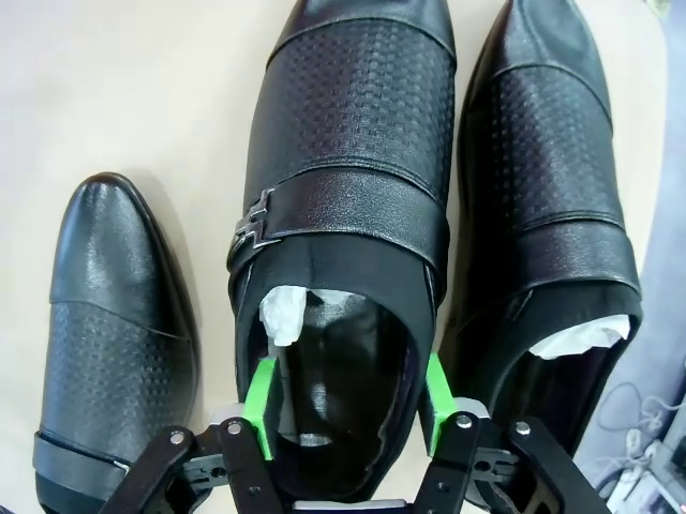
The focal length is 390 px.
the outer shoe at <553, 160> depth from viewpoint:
13.4 centimeters
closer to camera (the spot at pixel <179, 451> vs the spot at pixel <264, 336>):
the spot at pixel <179, 451>
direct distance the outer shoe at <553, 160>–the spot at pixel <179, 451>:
16.1 centimeters
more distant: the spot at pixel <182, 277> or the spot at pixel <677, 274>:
the spot at pixel <677, 274>
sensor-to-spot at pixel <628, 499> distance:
141.6 centimeters
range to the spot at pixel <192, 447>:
8.9 centimeters
